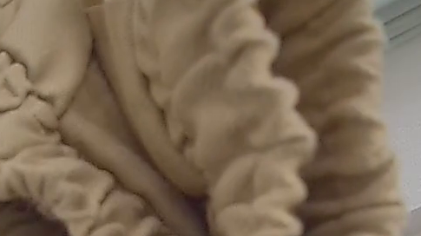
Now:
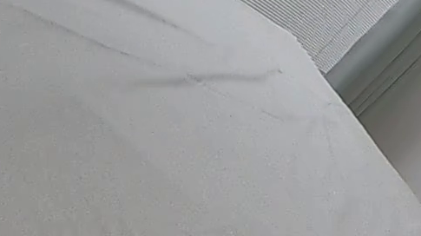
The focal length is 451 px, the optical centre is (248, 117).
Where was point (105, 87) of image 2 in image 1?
out of view
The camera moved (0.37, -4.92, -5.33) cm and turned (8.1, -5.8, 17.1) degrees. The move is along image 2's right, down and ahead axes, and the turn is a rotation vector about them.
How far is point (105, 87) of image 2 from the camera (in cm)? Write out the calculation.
Same point in image 1: out of view, so can't triangulate
Estimated depth ≈ 50.4 cm
